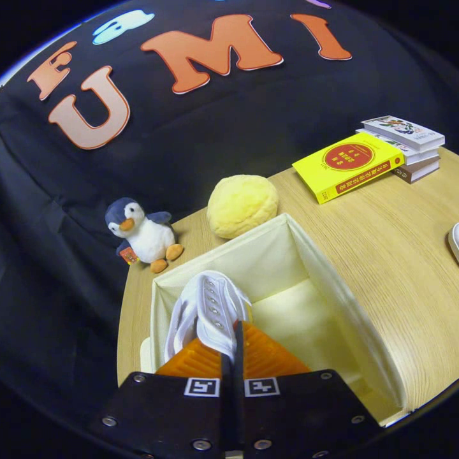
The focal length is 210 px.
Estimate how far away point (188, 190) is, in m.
0.715
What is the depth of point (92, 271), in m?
0.770
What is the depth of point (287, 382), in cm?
6.1
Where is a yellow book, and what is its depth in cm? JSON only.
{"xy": [347, 166], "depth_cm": 40.3}
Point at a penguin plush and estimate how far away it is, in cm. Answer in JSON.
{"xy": [142, 234], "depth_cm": 48.8}
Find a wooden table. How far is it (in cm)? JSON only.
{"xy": [410, 255], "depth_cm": 25.1}
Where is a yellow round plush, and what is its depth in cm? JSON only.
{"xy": [242, 205], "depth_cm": 39.6}
